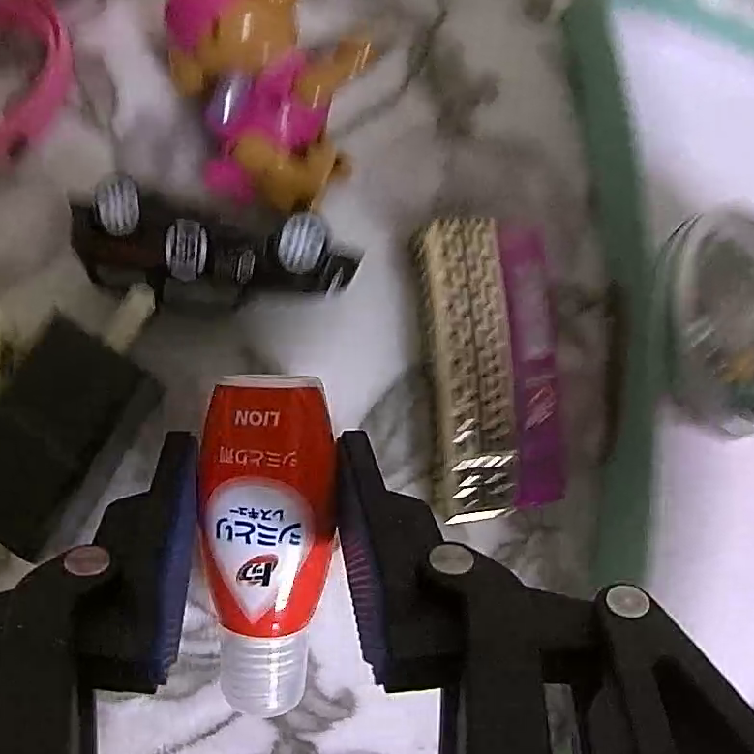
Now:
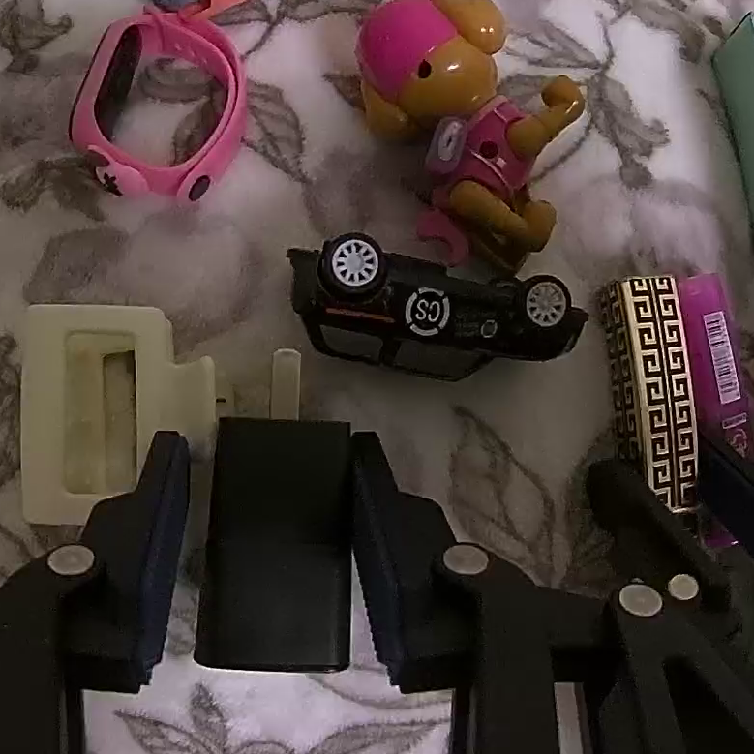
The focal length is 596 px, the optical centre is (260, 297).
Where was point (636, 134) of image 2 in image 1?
[461, 88]
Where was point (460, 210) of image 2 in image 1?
[241, 159]
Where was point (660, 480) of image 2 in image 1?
[457, 429]
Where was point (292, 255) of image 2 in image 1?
[71, 200]
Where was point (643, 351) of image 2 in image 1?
[444, 300]
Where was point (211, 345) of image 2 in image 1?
[21, 288]
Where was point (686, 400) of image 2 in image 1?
[492, 349]
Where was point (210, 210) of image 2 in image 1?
[30, 168]
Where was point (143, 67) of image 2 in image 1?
out of view
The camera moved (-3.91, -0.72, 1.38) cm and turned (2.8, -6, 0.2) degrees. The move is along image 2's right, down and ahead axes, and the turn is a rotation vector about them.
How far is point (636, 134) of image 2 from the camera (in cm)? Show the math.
In image 1: (461, 88)
Lens distortion: too large to triangulate
Estimated depth ≈ 16.3 cm
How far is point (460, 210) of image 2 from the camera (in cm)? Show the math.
In image 1: (241, 159)
Lens distortion: too large to triangulate
Estimated depth ≈ 14.3 cm
